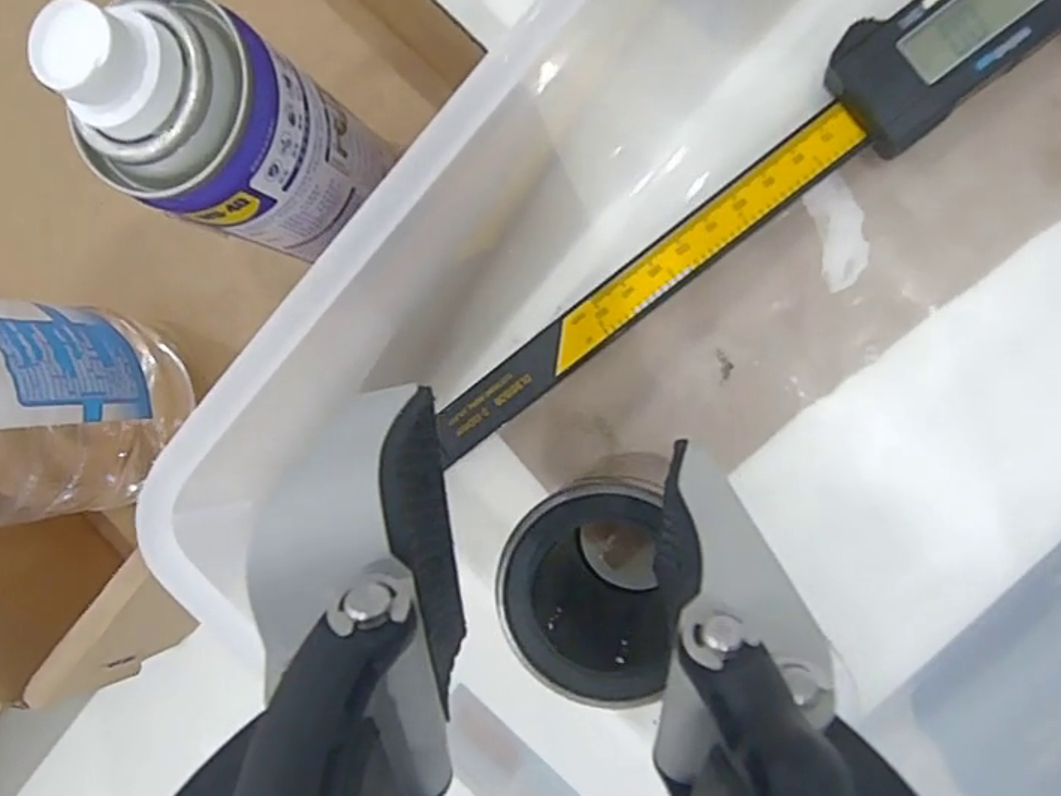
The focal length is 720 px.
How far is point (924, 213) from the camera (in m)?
0.204
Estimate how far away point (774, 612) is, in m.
0.100
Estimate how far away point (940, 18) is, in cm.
18.5
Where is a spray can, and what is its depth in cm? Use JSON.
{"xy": [186, 112], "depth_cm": 13.3}
